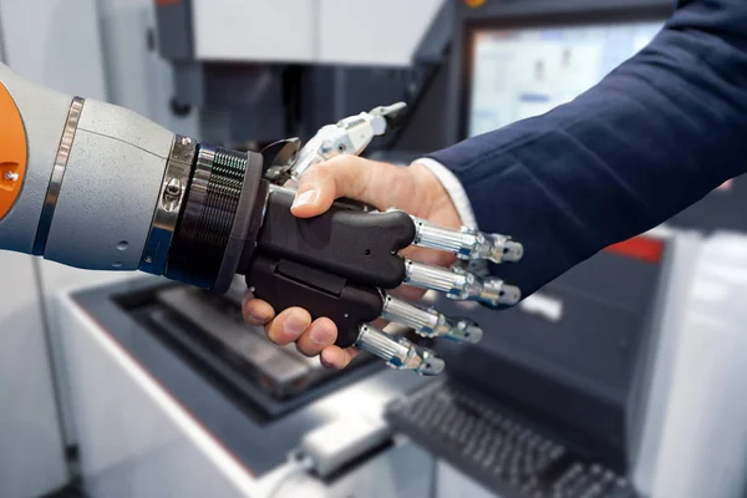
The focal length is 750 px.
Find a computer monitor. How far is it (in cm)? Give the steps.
Location: (543, 66)
Opposite edges: (471, 93), (660, 24)
Size in the image = sqrt((660 - 471)^2 + (93 - 24)^2) = 201 px
Physical size: about 32.0 cm
Distance = focal length * physical size / size in the image = 750 * 32.0 / 201 = 119.4 cm
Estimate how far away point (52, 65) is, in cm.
141.8
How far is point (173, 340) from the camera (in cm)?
128.1
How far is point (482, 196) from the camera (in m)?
0.759
